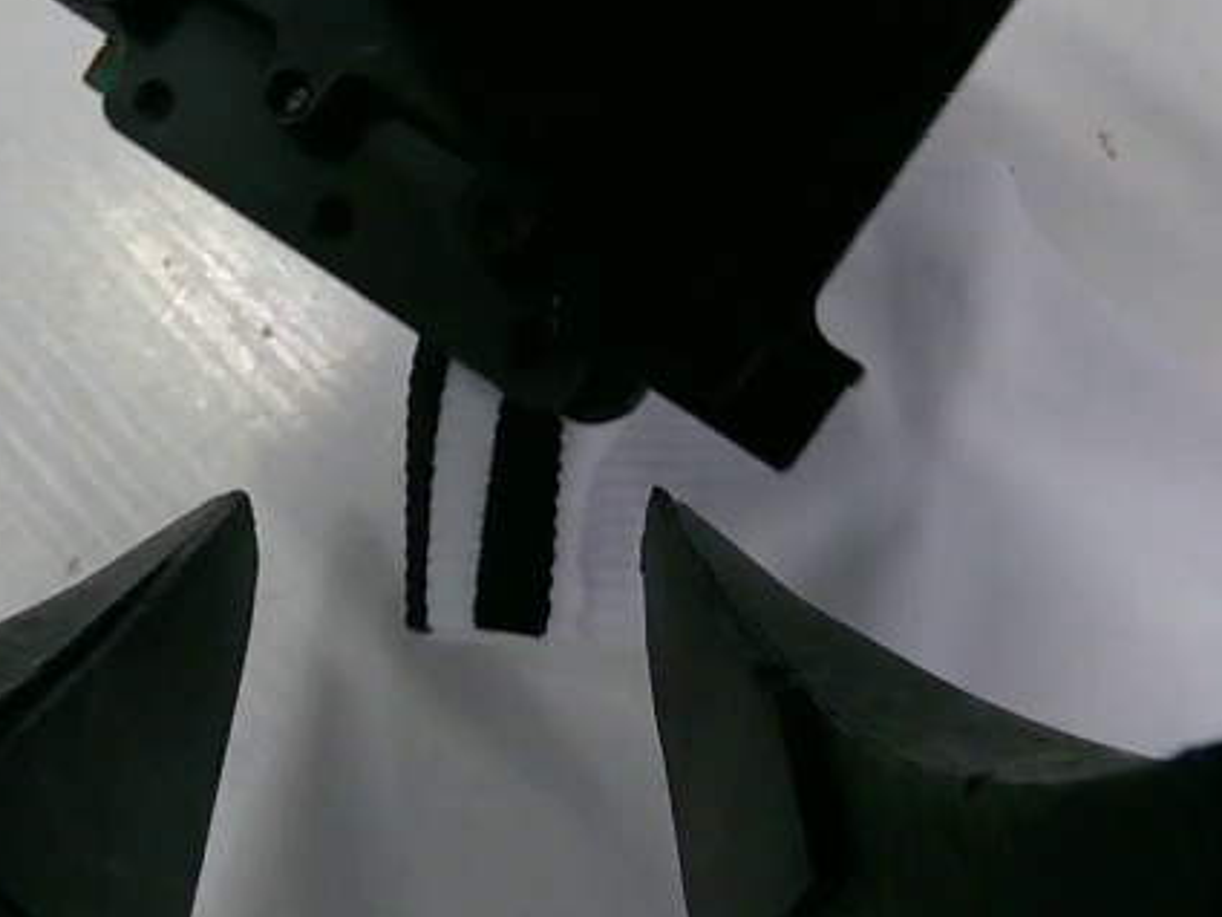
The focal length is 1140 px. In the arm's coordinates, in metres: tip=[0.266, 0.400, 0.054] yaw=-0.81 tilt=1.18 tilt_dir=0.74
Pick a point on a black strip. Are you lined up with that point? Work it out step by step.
Black strip: pixel (514, 572)
Going straight down, the gripper lands at: (442, 571)
Gap right in the image ~ 0.011 m
Gap up in the image ~ -0.001 m
Image right, in the arm's axes = (cos(yaw), sin(yaw)) = (cos(-0.81), sin(-0.81)) = (0.689, -0.724)
Image up, in the arm's axes = (-sin(yaw), cos(yaw)) = (0.724, 0.689)
Move = gap right * image right + gap up * image up = 0.011 * (0.689, -0.724) + (-0.001) * (0.724, 0.689) = (0.007, -0.009) m
New position = tip + move = (0.266, 0.400) + (0.007, -0.009) = (0.273, 0.391) m
Distance to move = sqrt(0.007**2 + (-0.009)**2) = 0.011 m
Lined up (within 0.02 m)? 0.011 < 0.02, so yes
